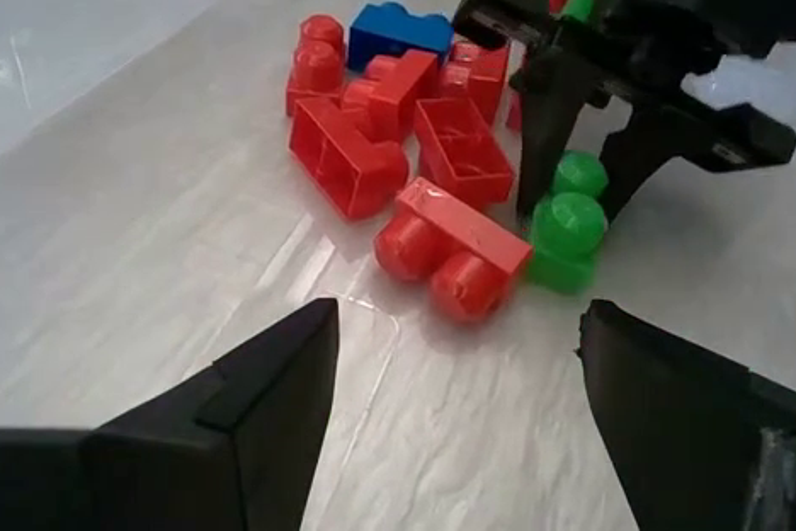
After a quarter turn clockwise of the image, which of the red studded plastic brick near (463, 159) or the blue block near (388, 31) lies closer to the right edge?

the blue block

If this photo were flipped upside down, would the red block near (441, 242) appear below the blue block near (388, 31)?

no

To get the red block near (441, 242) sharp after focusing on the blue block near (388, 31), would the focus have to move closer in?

yes

